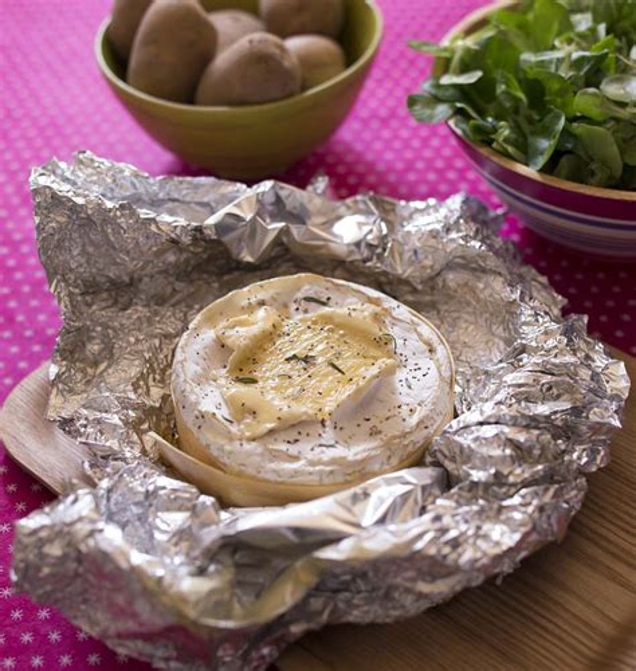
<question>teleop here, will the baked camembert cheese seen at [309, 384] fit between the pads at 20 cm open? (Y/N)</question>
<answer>Y</answer>
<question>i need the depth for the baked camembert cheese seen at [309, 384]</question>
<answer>That's 57.9 cm.</answer>
